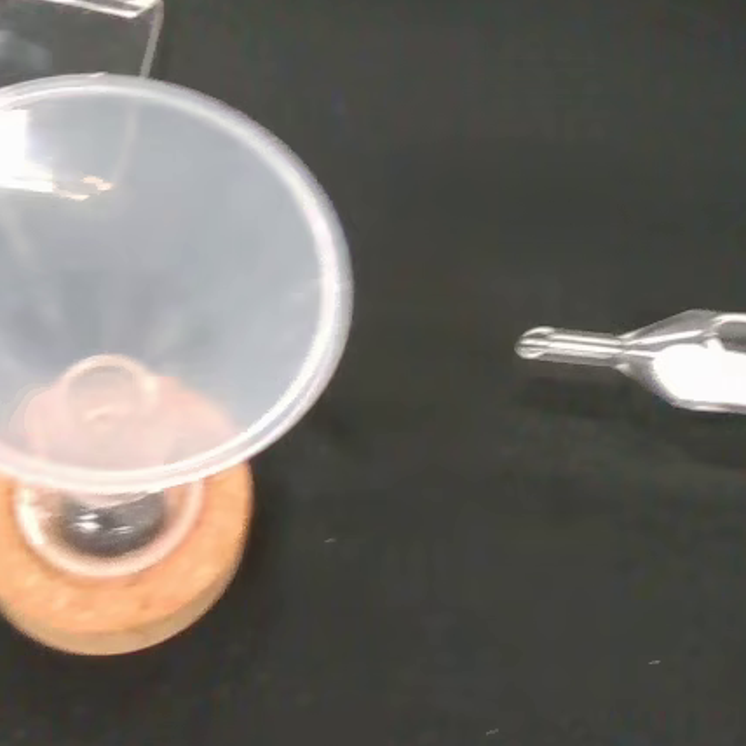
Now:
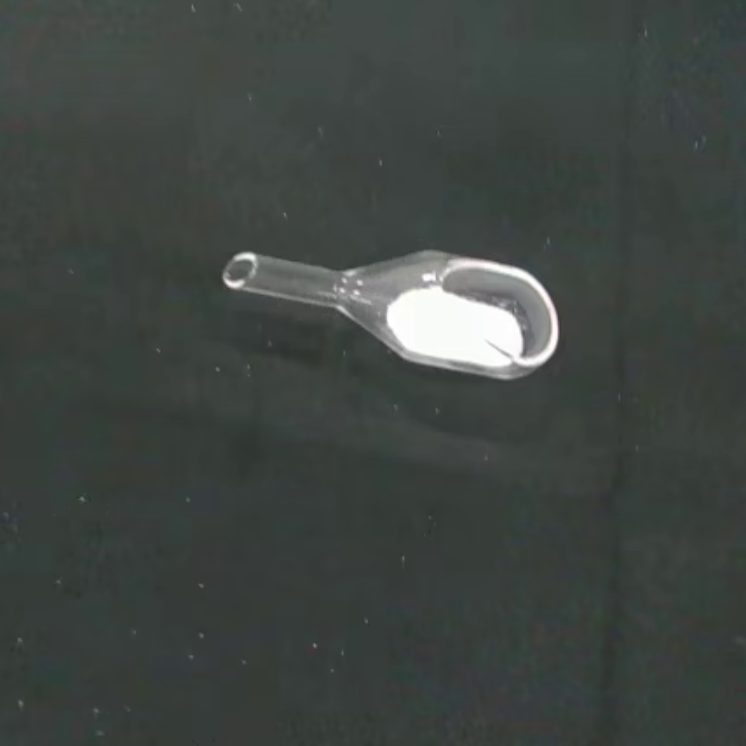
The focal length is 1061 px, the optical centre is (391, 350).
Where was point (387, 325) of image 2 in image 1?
[659, 378]
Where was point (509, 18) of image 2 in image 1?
[695, 97]
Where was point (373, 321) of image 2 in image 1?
[649, 376]
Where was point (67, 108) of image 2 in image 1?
[357, 216]
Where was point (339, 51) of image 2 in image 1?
[562, 142]
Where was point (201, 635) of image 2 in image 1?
[563, 659]
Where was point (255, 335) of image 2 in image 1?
[547, 397]
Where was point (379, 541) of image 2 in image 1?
[686, 567]
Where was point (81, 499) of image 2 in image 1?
[442, 551]
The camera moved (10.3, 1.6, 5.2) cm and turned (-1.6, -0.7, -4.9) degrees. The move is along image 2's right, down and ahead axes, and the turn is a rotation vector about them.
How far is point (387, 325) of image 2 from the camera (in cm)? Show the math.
In image 1: (659, 378)
Lens distortion: small
Without the rotation = (659, 378) rotated by (1.6, 0.7, 4.9) degrees = (671, 372)
Shift in x = 671 - 387 = 284 px
Pixels from centre = 671 - 391 = 280 px
Depth = (focal length × move right - pixels from centre × move ahead) / shift = (1061 × 10.3 - 280 × 5.2) / 284 = (10928.3 - 1456) / 284 = 9472.3 / 284 = 33.4 cm
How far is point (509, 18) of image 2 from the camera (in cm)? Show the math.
In image 1: (695, 97)
Lens distortion: small
Without the rotation = (695, 97) rotated by (1.6, 0.7, 4.9) degrees = (733, 92)
Shift in x = 733 - 509 = 224 px
Pixels from centre = 733 - 391 = 342 px
Depth = (focal length × move right - pixels from centre × move ahead) / shift = (1061 × 10.3 - 342 × 5.2) / 224 = (10928.3 - 1778.4) / 224 = 9149.9 / 224 = 40.8 cm
